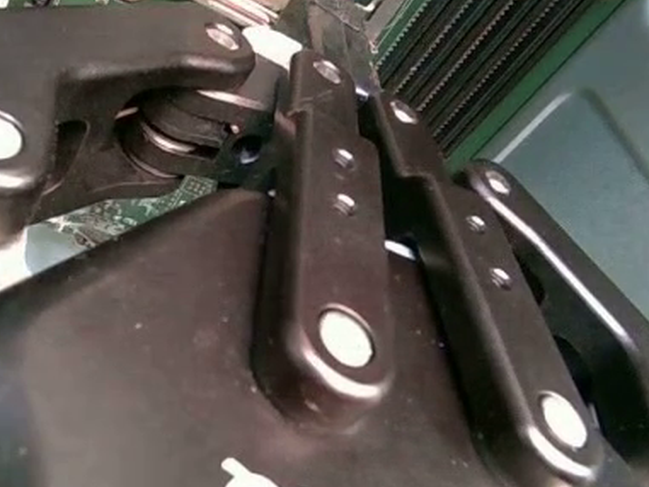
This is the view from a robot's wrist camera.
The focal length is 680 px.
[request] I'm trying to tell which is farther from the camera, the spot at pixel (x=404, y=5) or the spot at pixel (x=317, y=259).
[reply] The more distant is the spot at pixel (x=404, y=5).
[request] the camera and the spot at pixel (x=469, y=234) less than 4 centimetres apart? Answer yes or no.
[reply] no
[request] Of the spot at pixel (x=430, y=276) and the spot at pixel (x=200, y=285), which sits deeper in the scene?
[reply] The spot at pixel (x=430, y=276) is farther.
